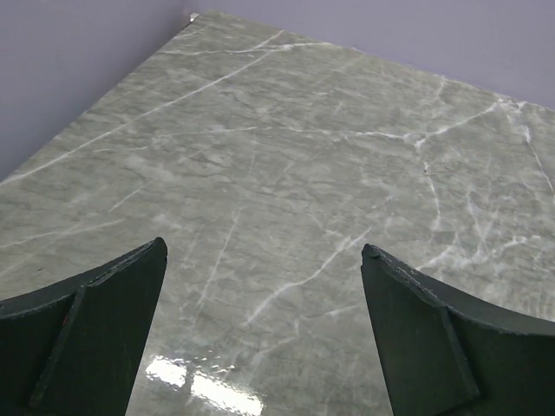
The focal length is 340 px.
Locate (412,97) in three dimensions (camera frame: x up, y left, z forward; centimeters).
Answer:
(13.6, -16.4, 40.6)

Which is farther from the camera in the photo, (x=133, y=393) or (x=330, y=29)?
(x=330, y=29)

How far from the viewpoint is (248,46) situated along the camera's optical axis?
43.4 centimetres

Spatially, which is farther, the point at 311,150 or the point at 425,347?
the point at 311,150

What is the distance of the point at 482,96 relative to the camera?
42.7cm

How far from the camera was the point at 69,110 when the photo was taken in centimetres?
34.2

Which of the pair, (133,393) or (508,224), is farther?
(508,224)

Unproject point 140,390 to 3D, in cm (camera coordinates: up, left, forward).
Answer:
(-10.5, 7.9, 19.6)

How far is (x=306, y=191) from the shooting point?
30.0 cm

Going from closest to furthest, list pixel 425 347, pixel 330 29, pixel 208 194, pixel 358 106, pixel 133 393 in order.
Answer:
pixel 425 347 < pixel 133 393 < pixel 208 194 < pixel 358 106 < pixel 330 29

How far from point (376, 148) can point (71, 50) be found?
313 millimetres

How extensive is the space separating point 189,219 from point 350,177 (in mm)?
151

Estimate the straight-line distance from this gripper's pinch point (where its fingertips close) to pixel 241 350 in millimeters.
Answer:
98

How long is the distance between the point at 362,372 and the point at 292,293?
6.8 centimetres

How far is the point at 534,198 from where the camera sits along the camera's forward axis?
0.33 m

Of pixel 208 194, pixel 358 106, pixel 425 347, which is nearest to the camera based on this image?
pixel 425 347

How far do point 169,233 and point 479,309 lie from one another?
0.733 feet

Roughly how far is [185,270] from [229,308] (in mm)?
43

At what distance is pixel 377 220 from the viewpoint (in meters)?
0.29

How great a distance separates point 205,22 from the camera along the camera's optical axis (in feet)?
1.50

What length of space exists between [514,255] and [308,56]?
323 mm

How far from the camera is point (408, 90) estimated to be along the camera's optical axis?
1.358 ft

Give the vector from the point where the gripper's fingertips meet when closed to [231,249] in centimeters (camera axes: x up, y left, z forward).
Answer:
(-1.2, 2.8, 10.9)

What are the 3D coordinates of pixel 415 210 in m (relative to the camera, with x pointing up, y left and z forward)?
(0.000, -0.124, 0.302)

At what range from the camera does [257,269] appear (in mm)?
250

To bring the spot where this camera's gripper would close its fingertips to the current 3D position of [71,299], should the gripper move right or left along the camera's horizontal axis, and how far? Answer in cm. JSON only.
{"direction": "left", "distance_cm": 4.5}

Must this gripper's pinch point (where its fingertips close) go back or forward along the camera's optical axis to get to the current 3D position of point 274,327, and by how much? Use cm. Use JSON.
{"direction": "forward", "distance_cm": 7.7}
